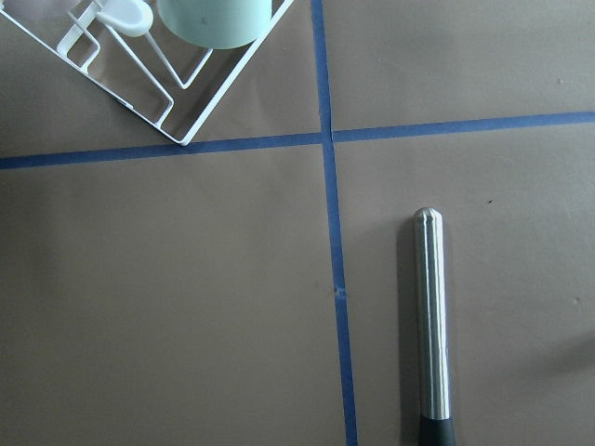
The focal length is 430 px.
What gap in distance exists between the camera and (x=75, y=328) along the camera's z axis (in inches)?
14.31

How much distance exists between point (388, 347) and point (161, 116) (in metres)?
0.27

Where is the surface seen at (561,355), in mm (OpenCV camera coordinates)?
(229, 113, 373)

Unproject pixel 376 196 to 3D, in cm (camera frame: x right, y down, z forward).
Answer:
(6.8, -2.5, 37.0)

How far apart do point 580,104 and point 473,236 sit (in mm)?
149

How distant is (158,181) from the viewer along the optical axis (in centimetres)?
36.6

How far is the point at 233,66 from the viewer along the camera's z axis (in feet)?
1.20

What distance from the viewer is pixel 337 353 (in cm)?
36.9

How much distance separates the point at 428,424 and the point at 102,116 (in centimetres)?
37.2

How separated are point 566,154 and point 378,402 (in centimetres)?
26.9

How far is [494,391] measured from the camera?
37.2cm

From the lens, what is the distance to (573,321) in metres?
0.37

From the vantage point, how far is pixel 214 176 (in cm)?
36.7

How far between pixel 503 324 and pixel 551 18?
27.0cm

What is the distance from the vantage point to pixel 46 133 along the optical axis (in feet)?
1.19

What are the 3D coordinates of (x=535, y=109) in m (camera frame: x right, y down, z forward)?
(0.205, -0.101, 0.373)

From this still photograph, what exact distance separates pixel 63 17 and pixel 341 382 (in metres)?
0.39

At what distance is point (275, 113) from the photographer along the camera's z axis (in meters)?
0.37
